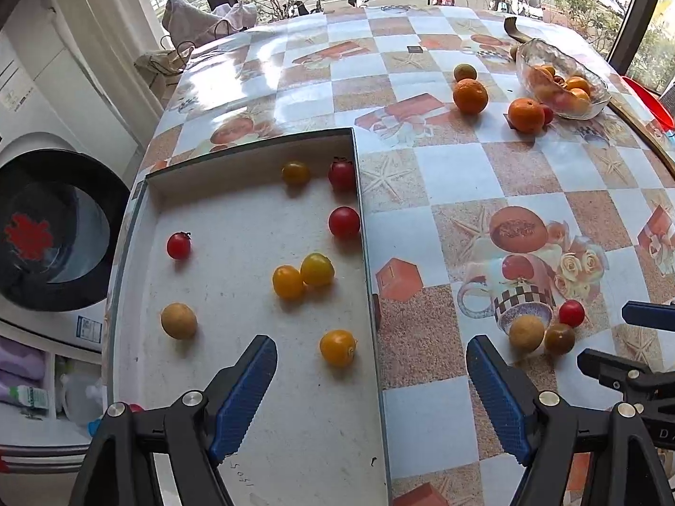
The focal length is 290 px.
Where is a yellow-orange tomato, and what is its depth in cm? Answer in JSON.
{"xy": [338, 348], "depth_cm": 16.5}
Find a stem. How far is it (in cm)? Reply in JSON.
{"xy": [188, 234], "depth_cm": 20.9}
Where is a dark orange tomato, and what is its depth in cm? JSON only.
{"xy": [295, 172], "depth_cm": 22.2}
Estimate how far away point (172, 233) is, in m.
0.226
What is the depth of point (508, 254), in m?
0.204
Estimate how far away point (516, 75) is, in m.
0.295
